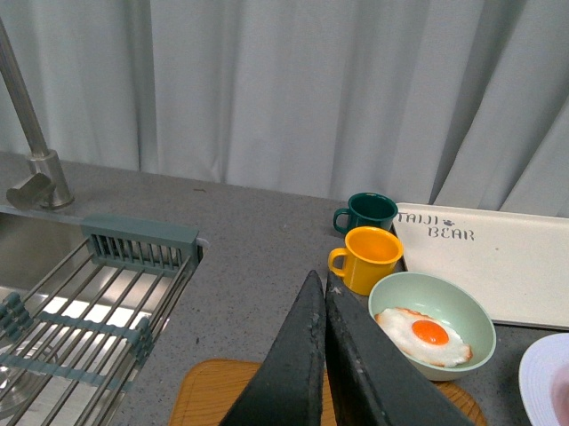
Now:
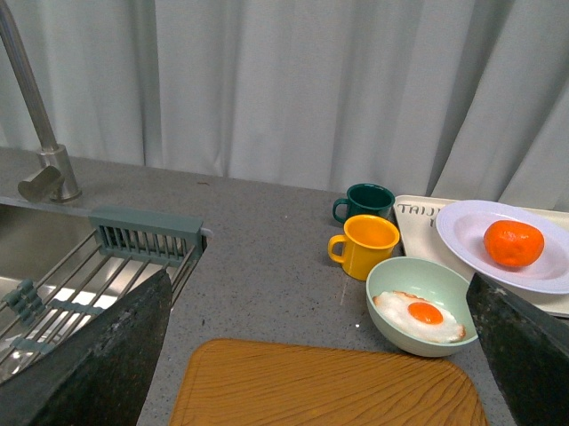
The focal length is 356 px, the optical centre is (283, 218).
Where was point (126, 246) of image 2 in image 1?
[119, 255]
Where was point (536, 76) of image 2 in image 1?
[545, 83]
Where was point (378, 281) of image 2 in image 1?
[381, 298]
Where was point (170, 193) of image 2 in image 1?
[165, 199]
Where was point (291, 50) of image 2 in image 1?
[291, 54]
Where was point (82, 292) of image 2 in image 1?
[74, 301]
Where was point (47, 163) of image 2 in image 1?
[37, 170]
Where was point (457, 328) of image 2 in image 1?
[463, 349]
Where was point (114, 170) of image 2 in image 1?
[108, 176]
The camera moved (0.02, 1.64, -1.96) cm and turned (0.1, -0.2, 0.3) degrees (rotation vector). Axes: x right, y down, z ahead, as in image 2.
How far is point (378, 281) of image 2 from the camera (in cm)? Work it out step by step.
Match in image 1: (381, 298)
Lens distortion: small
Corrected for the turn = (381, 298) rotated by (-0.1, 0.2, -0.3) degrees = (383, 298)
Shift in y = 298 - 281 = 17 px
Pixels from centre = 298 - 218 = 80 px
Depth = (focal length * move down - pixels from centre * move ahead) / shift = (356 * 1.64 - 80 * (-1.96)) / 17 = (583.84 - (-156.8)) / 17 = 740.64 / 17 = 43.6 cm
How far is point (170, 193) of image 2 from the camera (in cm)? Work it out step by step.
Match in image 1: (165, 199)
Lens distortion: small
Corrected for the turn = (165, 199) rotated by (-0.1, 0.2, -0.3) degrees = (166, 200)
Shift in y = 200 - 193 = 7 px, too small to triangulate
Depth ~ 67.2 cm
